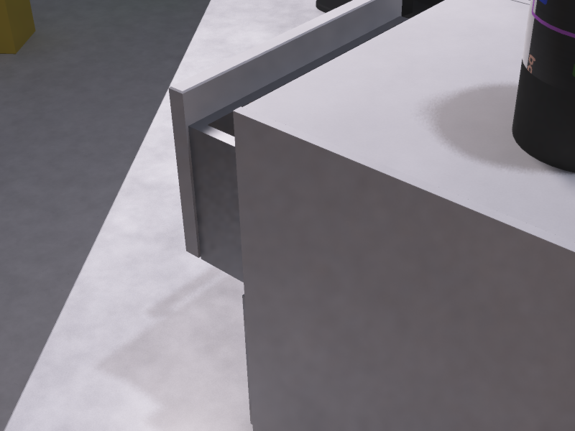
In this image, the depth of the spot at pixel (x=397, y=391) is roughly 483 mm.
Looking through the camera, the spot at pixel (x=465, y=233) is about 397 mm away.
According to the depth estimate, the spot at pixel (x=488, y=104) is 470 mm from the camera.
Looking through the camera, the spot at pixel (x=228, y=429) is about 637 mm away.
